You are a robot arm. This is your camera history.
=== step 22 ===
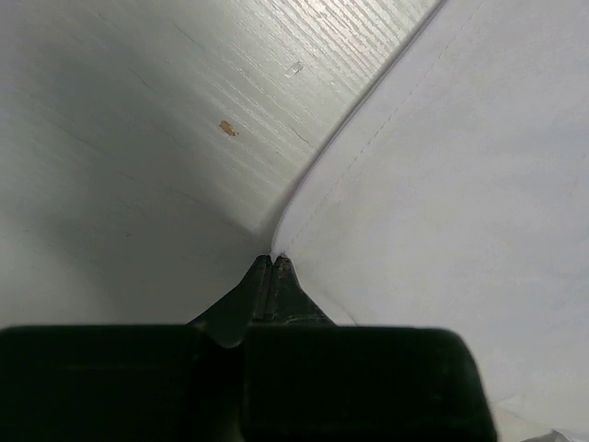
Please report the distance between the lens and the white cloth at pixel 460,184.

Depth: 148 millimeters.

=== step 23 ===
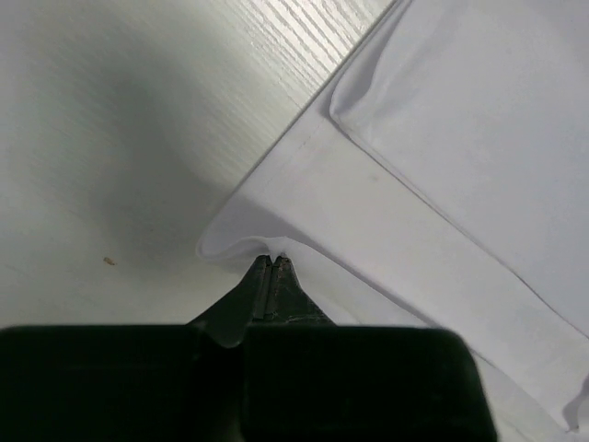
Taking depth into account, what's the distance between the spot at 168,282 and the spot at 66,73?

Around 113 millimeters.

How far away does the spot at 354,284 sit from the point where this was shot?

I'd estimate 228 millimeters.

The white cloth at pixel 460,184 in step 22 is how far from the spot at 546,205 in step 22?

Straight line: 49 millimeters.

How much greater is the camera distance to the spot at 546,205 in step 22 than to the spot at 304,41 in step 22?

By about 52 millimeters.

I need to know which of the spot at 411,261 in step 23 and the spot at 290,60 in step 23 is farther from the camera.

It's the spot at 411,261 in step 23.

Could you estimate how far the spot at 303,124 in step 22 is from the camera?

Estimated at 125 millimeters.

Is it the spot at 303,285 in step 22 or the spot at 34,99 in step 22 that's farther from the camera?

I'd go with the spot at 303,285 in step 22.

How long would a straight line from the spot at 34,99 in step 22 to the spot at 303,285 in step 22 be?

About 118 millimeters.

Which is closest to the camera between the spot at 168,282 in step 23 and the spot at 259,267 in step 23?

That's the spot at 259,267 in step 23.

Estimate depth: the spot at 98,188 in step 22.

That's 122 millimeters.

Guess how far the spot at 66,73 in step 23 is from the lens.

Maybe 146 millimeters.

